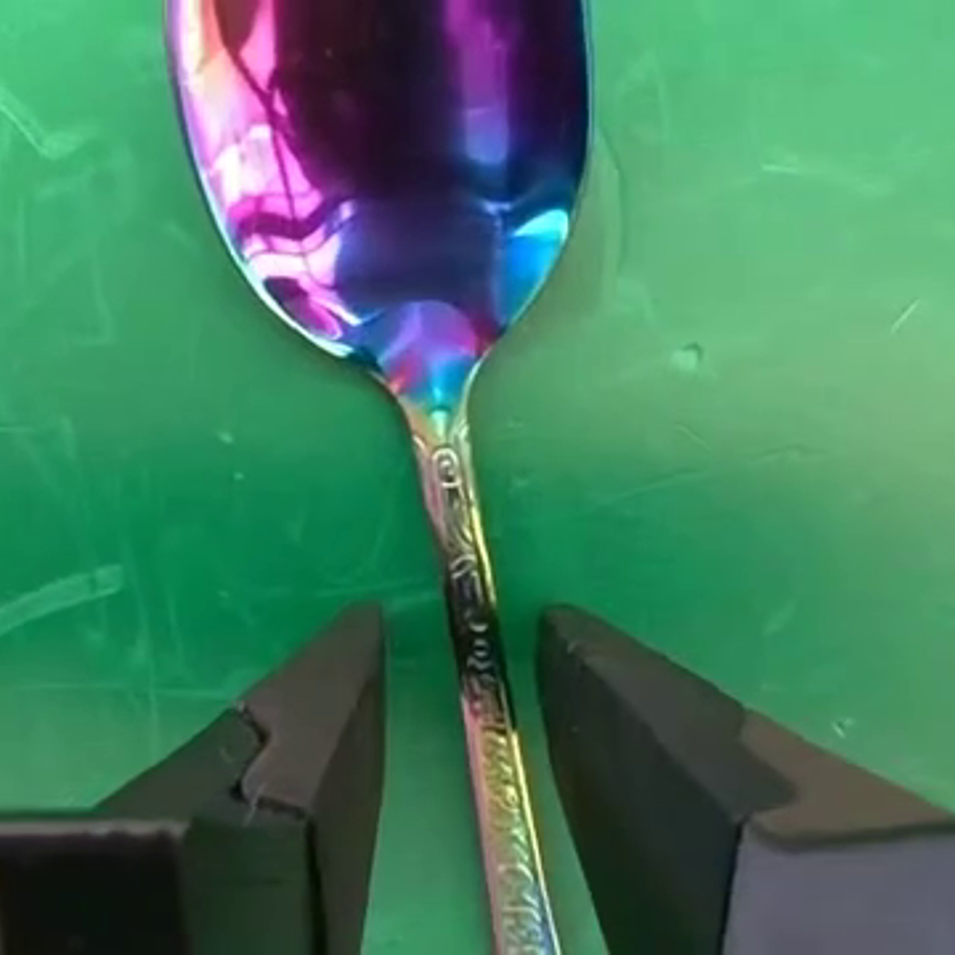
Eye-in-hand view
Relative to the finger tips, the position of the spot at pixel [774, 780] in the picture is lower.
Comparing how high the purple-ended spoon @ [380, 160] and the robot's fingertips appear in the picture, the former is higher.
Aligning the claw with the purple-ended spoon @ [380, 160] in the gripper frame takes 1.1 centimetres to the left and 5.7 centimetres up.
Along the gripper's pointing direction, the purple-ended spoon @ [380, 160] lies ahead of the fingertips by 0.6 centimetres.
